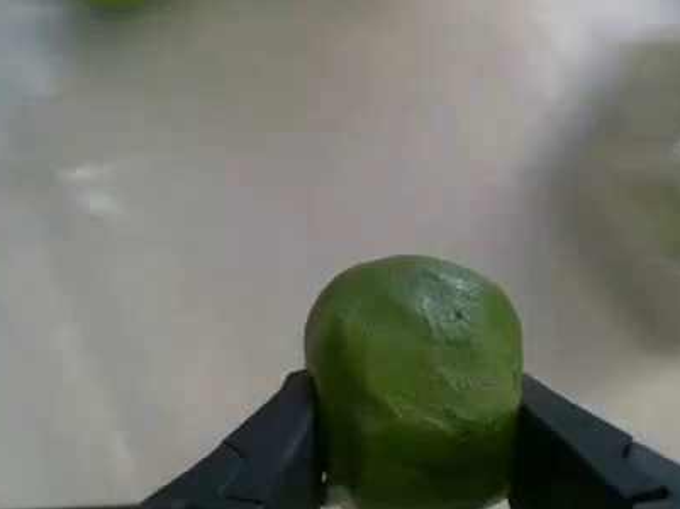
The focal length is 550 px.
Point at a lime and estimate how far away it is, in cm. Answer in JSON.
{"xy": [412, 328], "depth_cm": 8.9}
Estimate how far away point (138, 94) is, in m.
0.242
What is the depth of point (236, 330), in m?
0.221
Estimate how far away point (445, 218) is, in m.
0.251
